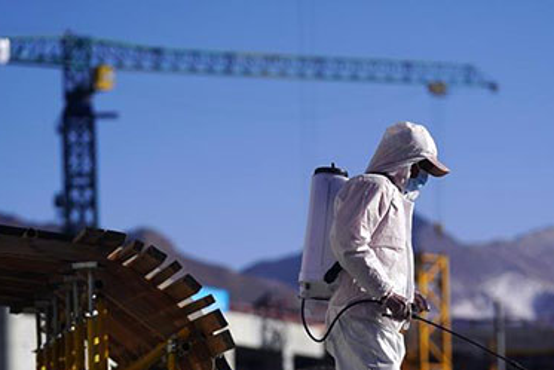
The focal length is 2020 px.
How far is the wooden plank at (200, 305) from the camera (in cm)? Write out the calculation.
Opposite edges: (182, 311), (214, 300)
Real size ~ 29.9 cm
Size in pixels = sqrt((214 - 182)**2 + (311 - 300)**2) = 34 px
Distance from the camera = focal length * real size / size in pixels = 2020 * 29.9 / 34 = 1776.4 cm
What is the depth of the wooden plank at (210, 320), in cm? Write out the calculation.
Opposite edges: (196, 329), (224, 316)
Real size ~ 26.8 cm
Size in pixels = sqrt((224 - 196)**2 + (329 - 316)**2) = 31 px
Distance from the camera = focal length * real size / size in pixels = 2020 * 26.8 / 31 = 1746.3 cm
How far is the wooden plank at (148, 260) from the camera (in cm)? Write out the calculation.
Opposite edges: (133, 272), (159, 249)
Real size ~ 29.1 cm
Size in pixels = sqrt((159 - 133)**2 + (272 - 249)**2) = 35 px
Distance from the camera = focal length * real size / size in pixels = 2020 * 29.1 / 35 = 1679.5 cm
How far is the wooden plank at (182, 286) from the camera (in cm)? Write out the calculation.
Opposite edges: (169, 297), (195, 279)
Real size ~ 27.6 cm
Size in pixels = sqrt((195 - 169)**2 + (297 - 279)**2) = 32 px
Distance from the camera = focal length * real size / size in pixels = 2020 * 27.6 / 32 = 1742.2 cm
